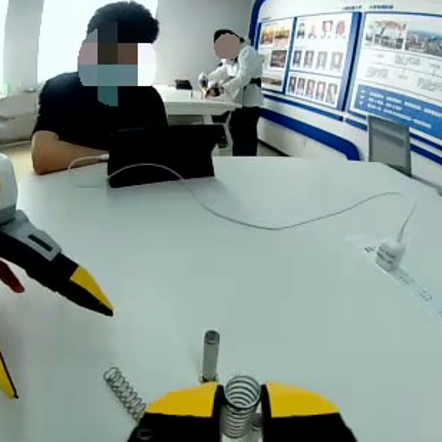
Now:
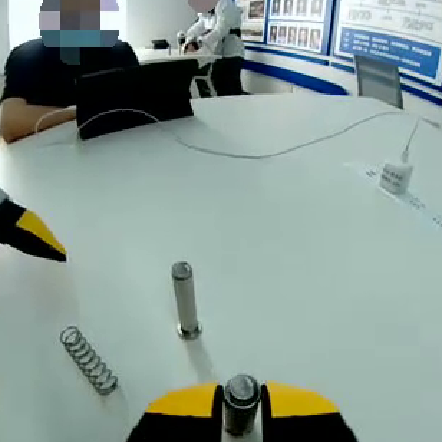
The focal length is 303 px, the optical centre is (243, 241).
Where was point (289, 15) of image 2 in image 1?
[309, 67]
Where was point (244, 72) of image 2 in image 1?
[261, 120]
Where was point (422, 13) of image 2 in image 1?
[436, 74]
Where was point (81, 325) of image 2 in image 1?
[120, 365]
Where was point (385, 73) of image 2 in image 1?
[396, 134]
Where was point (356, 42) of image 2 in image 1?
[371, 100]
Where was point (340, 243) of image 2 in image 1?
[335, 315]
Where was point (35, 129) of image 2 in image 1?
[67, 167]
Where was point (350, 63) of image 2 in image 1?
[363, 121]
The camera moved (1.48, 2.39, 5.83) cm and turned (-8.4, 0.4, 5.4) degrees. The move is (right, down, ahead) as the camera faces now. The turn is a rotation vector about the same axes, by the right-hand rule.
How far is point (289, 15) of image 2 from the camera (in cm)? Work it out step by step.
Same point in image 1: (309, 67)
Lens distortion: too large to triangulate
Estimated depth ≈ 254.9 cm
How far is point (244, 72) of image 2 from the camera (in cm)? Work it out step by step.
Same point in image 1: (261, 120)
Lens distortion: too large to triangulate
Estimated depth ≈ 363.5 cm
